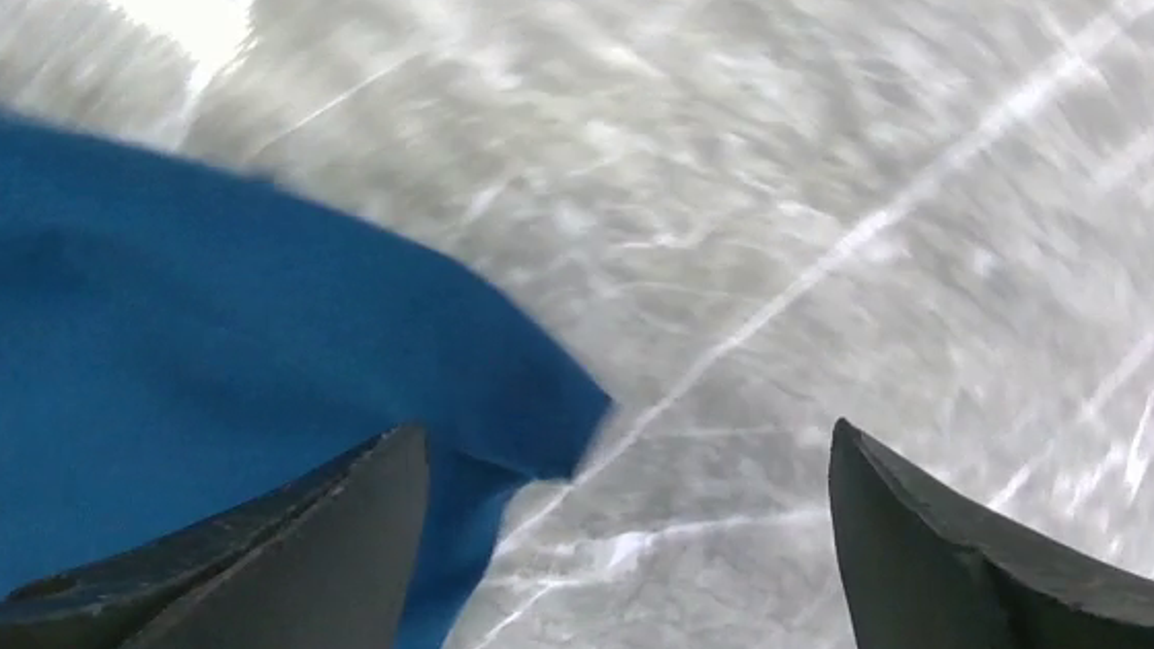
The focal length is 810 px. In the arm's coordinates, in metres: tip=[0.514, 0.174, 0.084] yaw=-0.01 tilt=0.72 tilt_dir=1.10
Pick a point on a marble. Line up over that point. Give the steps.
Marble: at (899, 143)
Spot straight below the gripper: (541, 358)
Error right in the picture ≈ 0.107 m
Error up in the picture ≈ 0.054 m
Picture right, in the arm's axes = (cos(yaw), sin(yaw)) = (cos(-0.01), sin(-0.01)) = (1.000, -0.010)
Picture up, in the arm's axes = (-sin(yaw), cos(yaw)) = (0.010, 1.000)
Move = error right * picture right + error up * picture up = 0.107 * (1.000, -0.010) + 0.054 * (0.010, 1.000) = (0.108, 0.053) m
Target = tip + move = (0.514, 0.174) + (0.108, 0.053) = (0.622, 0.227) m
Distance to move = sqrt(0.108^2 + 0.053^2) = 0.120 m
Lined up before the move (within 0.02 m)? 0.120 >= 0.02, so no
